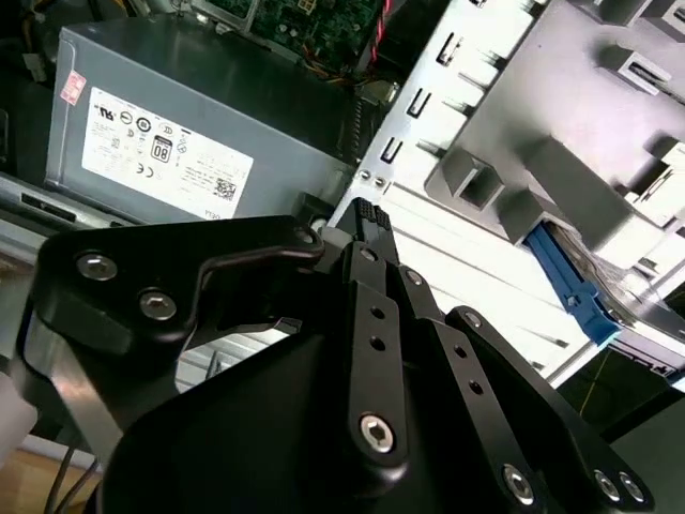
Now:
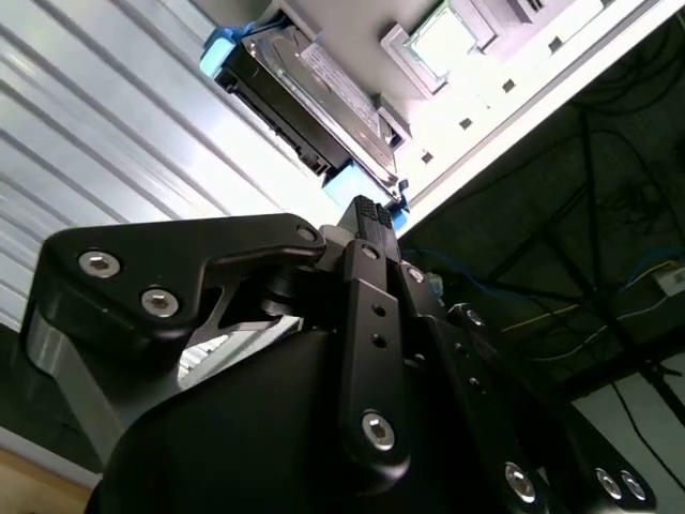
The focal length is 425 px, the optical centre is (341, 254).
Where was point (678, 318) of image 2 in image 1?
out of view
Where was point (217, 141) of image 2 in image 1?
[468, 294]
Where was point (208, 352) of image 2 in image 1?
hidden
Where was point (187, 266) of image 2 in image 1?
on the gripper
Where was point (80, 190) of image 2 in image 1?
hidden
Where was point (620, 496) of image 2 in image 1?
on the gripper
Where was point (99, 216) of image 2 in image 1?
hidden
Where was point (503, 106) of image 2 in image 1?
out of view
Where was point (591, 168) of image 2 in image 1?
out of view
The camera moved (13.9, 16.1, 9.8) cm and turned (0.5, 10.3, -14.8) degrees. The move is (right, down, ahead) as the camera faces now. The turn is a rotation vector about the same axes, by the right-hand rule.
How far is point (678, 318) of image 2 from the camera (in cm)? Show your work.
Match in image 1: out of view, so can't triangulate
Depth ≈ 143.3 cm
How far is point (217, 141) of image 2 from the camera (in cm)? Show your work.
Match in image 1: (468, 294)
Lens distortion: small
With the camera's turn undone = (468, 294) rotated by (-0.5, -10.3, 14.8) degrees = (375, 317)
Parallax in y = 317 - 141 = 176 px
Pixels from centre = 317 - 254 = 63 px
Depth = (focal length × move down - pixels from centre × move ahead) / parallax = (425 × 16.1 - 63 × 9.8) / 176 = (6842.5 - 617.4) / 176 = 6225.1 / 176 = 35.4 cm
